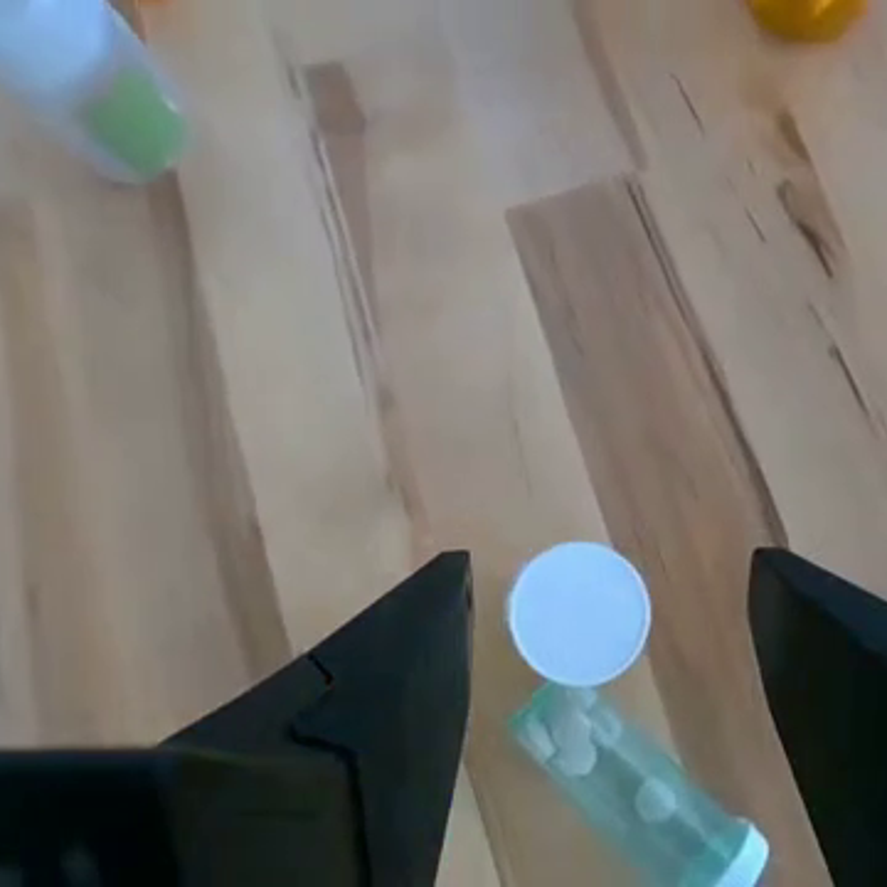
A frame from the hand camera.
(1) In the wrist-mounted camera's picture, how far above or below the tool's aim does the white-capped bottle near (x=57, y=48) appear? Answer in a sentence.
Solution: In the wrist camera image, the vertical offset of the white-capped bottle near (x=57, y=48) from the gripper's pointing line is 3.1 inches up.
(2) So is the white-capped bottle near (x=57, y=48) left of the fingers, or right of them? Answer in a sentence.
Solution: Relative to the gripper, the white-capped bottle near (x=57, y=48) is on the left.
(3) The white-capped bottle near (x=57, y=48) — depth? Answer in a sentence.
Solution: In this image, the depth of the white-capped bottle near (x=57, y=48) is roughly 7.1 inches.
